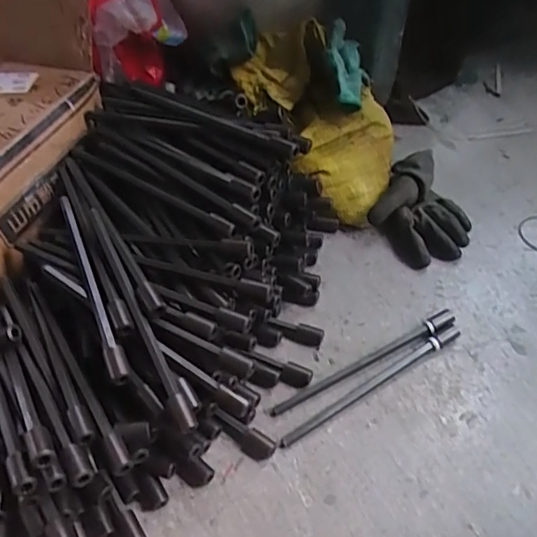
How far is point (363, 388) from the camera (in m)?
0.530
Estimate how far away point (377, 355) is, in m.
0.549
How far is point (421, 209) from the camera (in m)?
0.666
